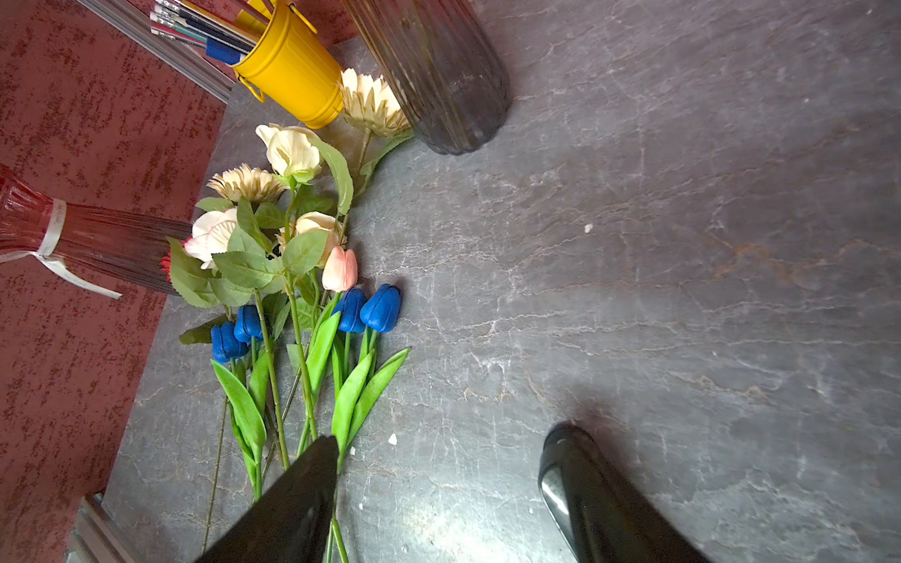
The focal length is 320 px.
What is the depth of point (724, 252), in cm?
21.0
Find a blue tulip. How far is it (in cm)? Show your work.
Location: (380, 311)
Edges: (371, 327), (397, 288)
Span in the image = √((397 − 371)² + (327 − 288)²) = 47 px
Actual span ≈ 4.3 cm
Distance = focal length × actual span / span in the image = 320 × 4.3 / 47 = 29.3 cm
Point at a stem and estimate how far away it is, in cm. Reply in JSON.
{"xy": [267, 343], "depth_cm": 36.3}
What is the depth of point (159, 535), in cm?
40.9
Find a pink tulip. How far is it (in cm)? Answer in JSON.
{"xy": [339, 274], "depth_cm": 33.0}
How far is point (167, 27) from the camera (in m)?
0.328
